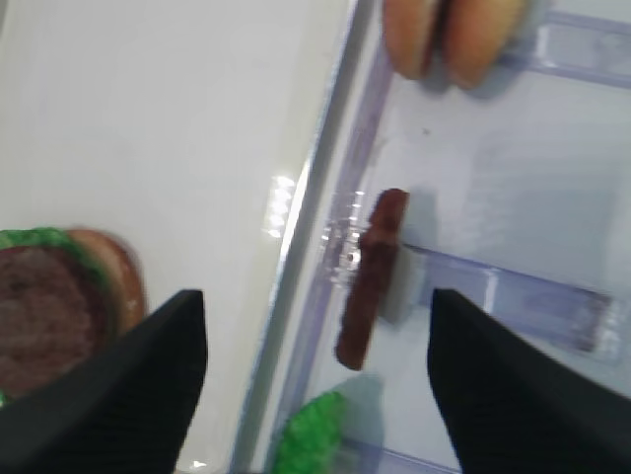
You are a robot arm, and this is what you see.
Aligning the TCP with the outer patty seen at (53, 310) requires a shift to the left.
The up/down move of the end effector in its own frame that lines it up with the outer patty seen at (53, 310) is 0.089 meters down.
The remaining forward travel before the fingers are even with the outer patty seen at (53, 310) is 0.148 meters.
